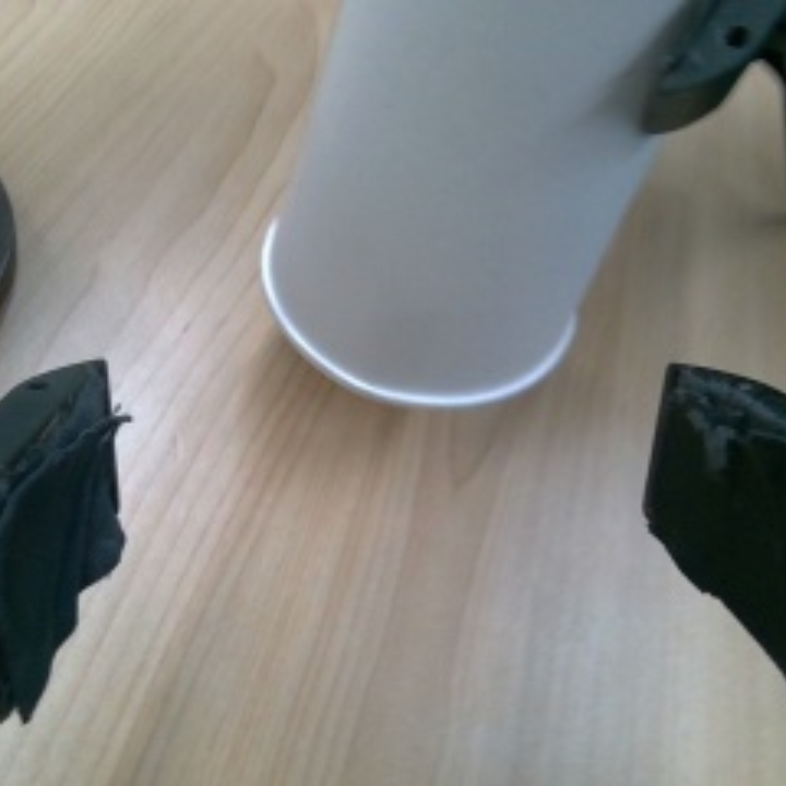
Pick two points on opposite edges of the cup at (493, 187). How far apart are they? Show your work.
True size ≈ 7.9 cm
Opposite edges: (310, 126), (615, 228)
Apparent size = sqrt((615 - 310)^2 + (228 - 126)^2) = 322 px
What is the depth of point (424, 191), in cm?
16.1
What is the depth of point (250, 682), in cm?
17.1
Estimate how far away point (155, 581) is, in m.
0.178
